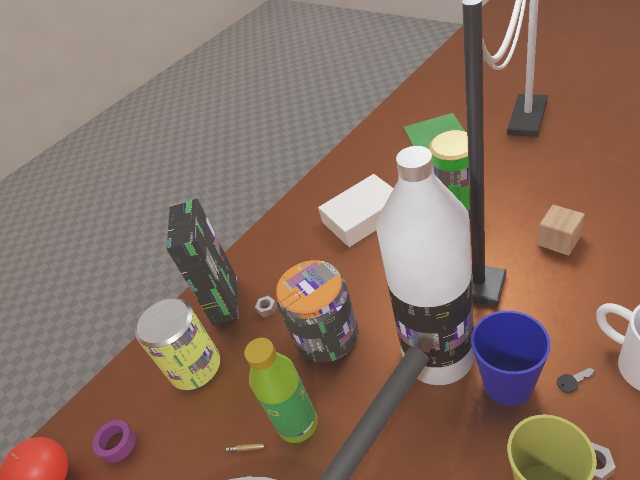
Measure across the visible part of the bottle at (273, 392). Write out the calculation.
Physical size: about 4.9 cm
Opposite edges: (258, 400), (300, 379)
Apparent size = sqrt((300 - 258)^2 + (400 - 379)^2) = 47 px
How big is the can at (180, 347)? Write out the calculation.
Physical size: about 12.5 cm
Opposite edges: (152, 305), (204, 384)
Apparent size = sqrt((204 - 152)^2 + (384 - 305)^2) = 95 px
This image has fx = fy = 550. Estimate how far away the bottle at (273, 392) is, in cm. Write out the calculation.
Distance = focal length * physical size / apparent size = 550 * 4.9 / 47 = 57.3 cm
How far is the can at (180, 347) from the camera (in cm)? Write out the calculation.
Distance = focal length * physical size / apparent size = 550 * 12.5 / 95 = 72.4 cm
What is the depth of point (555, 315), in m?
0.694
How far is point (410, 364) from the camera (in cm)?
53.0
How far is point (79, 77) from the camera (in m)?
3.197
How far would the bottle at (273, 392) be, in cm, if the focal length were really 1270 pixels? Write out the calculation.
Distance = focal length * physical size / apparent size = 1270 * 4.9 / 47 = 132.4 cm
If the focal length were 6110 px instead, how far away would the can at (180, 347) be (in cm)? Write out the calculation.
Distance = focal length * physical size / apparent size = 6110 * 12.5 / 95 = 803.9 cm
